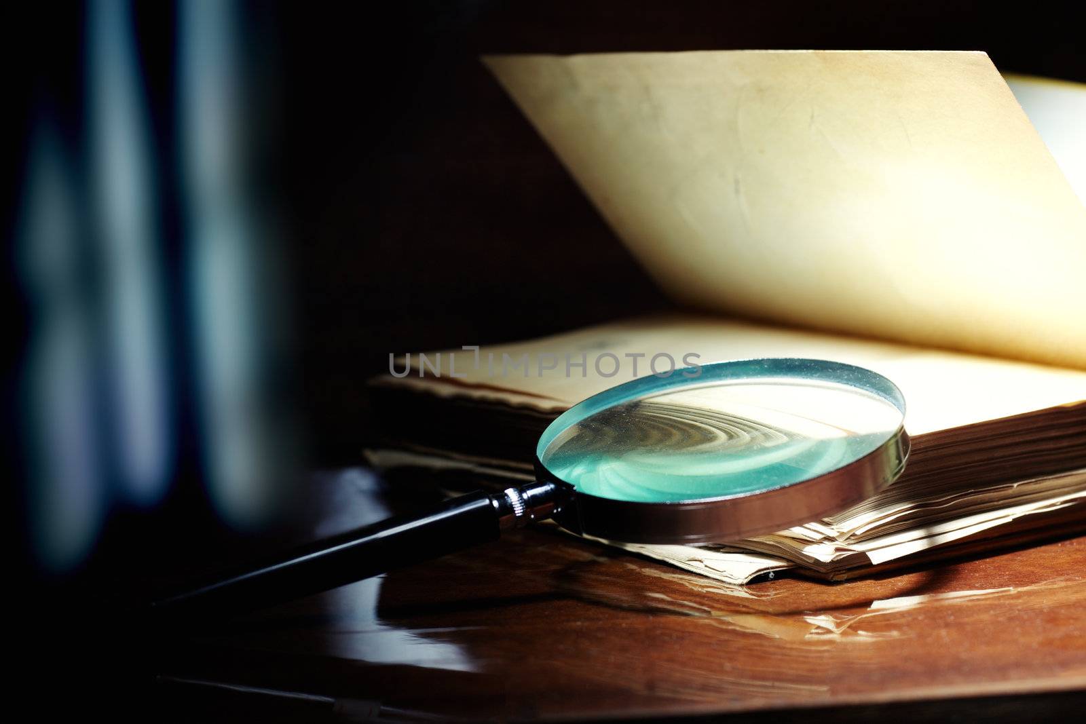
Question: Camera distance of point (97, 526)?
A: 0.952 metres B: 0.124 metres C: 0.245 metres D: 0.483 metres
Answer: D: 0.483 metres

Question: distance the teal tinted glass at (722, 431) and point (298, 100)
A: 0.388 metres B: 0.739 metres C: 0.204 metres
Answer: C: 0.204 metres

Question: How much distance separates the camera from the magnifying glass at (641, 472)?
A: 0.194 metres B: 0.377 metres
Answer: B: 0.377 metres

Question: What depth does the camera see the teal tinted glass at (722, 431) at?
A: 0.395 metres B: 0.205 metres
Answer: A: 0.395 metres

